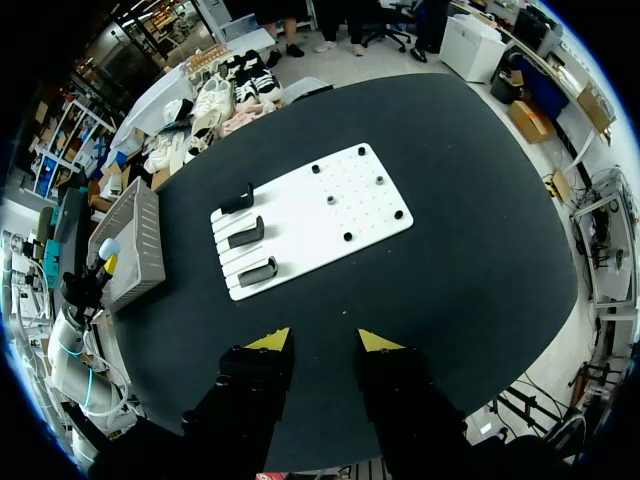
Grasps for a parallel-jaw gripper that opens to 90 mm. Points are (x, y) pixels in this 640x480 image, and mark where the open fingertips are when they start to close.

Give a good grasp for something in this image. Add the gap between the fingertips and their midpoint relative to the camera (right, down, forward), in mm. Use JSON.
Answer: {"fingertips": [[258, 261], [268, 288]], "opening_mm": 41, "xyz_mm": [-88, 34, 294]}

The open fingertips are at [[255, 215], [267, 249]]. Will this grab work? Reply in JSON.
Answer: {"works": true}

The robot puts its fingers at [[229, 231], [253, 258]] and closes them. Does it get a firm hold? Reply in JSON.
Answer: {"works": true}

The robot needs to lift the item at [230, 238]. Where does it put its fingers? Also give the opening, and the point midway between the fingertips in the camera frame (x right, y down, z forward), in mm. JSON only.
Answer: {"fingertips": [[248, 226], [256, 250]], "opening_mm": 42, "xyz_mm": [-109, -20, 305]}

